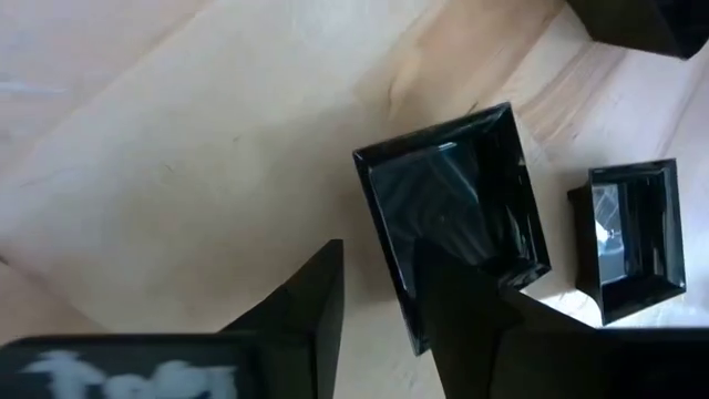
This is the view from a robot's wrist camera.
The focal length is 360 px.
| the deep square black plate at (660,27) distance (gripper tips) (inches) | 5.2 |
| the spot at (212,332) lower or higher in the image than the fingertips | lower |
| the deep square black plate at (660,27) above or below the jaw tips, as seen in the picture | above |
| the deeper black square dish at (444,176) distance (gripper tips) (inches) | 1.4 |
